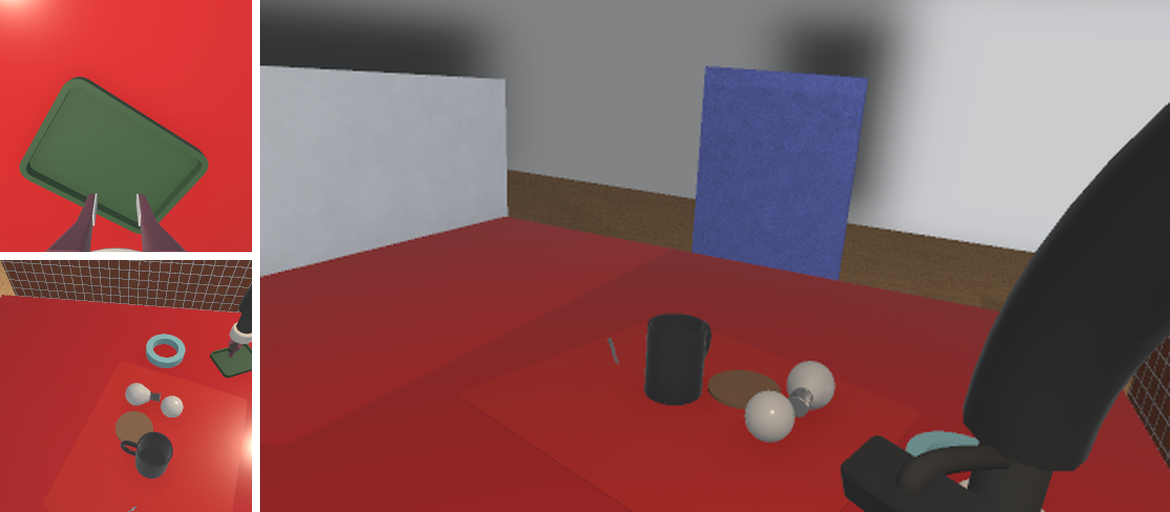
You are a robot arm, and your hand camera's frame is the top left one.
In this picture, how far from the camera is the point at (221,238)? Roughly is fine. Answer in a sentence.

The distance from the camera to the point at (221,238) comes out to 22 cm.

Compared with the tray at (110,155), is the point at (11,240) closer to the camera?

No

Compared with the point at (54,66), is the point at (230,151) closer to the camera?

No

dist the point at (54,66) to the tray at (110,155)? Roughly is fine. Answer in a sentence.

Taking depth into account, the point at (54,66) and the tray at (110,155) are 8 cm apart.

the depth at the point at (18,80)? Roughly is fine. Answer in a sentence.

The point at (18,80) lies at roughly 15 cm from the camera.

